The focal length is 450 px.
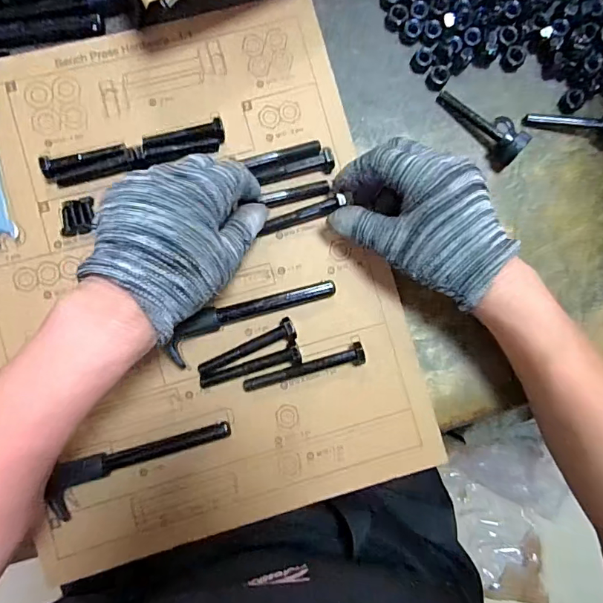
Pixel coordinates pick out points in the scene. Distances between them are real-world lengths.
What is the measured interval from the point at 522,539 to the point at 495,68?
113.1 cm

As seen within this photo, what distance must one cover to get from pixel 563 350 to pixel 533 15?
0.272m

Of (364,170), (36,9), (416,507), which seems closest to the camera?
(364,170)

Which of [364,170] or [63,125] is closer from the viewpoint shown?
[364,170]

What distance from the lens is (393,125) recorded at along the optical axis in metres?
0.362

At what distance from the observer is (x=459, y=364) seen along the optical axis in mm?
352

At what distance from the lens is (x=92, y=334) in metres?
0.235

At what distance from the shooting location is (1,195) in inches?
13.16

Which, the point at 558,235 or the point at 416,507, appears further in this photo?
the point at 416,507

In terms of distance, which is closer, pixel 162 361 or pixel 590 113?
pixel 162 361

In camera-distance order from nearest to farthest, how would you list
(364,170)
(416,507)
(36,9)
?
(364,170) → (36,9) → (416,507)

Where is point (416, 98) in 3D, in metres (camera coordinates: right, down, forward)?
(0.092, -0.163, 0.364)

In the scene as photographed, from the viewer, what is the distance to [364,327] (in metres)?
0.344

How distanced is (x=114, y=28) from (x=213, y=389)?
11.52 inches

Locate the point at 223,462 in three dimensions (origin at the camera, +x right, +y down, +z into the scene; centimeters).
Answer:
(-5.8, 11.8, 33.4)

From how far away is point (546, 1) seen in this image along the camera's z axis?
36.7 centimetres

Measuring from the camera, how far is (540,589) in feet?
3.506

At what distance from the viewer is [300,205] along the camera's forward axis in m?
0.347

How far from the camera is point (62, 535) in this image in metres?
0.319

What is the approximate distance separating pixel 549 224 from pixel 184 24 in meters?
0.330

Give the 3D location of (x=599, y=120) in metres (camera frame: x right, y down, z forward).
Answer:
(0.237, -0.144, 0.360)

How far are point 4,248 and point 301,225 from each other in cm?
21.8

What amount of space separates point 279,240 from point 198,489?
19.3 cm
